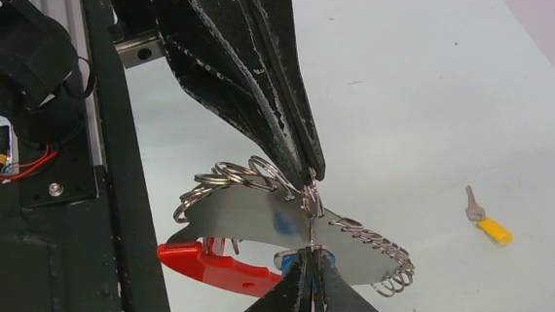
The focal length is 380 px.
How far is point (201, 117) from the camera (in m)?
0.484
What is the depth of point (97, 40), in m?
0.516
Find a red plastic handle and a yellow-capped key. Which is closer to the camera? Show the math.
Red plastic handle: at (224, 272), depth ≈ 17.6 cm
Yellow-capped key: at (499, 233), depth ≈ 46.8 cm
Depths: 17.6 < 46.8
Answer: red plastic handle
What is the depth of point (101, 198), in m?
0.410
